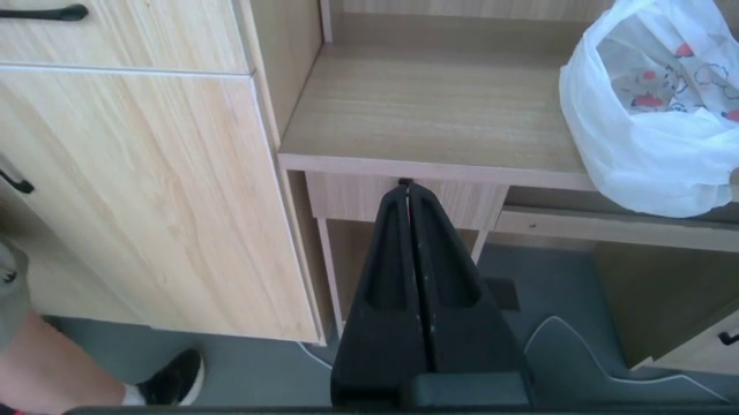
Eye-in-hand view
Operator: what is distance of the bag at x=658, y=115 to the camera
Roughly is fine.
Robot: 0.42 m
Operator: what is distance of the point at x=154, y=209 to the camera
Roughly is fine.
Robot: 0.61 m
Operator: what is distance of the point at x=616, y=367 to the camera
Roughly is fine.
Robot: 1.05 m
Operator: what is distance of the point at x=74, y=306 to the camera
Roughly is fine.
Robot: 0.90 m
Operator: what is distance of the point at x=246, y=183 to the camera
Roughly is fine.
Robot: 0.56 m
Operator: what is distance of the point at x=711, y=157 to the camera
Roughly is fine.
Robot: 0.41 m
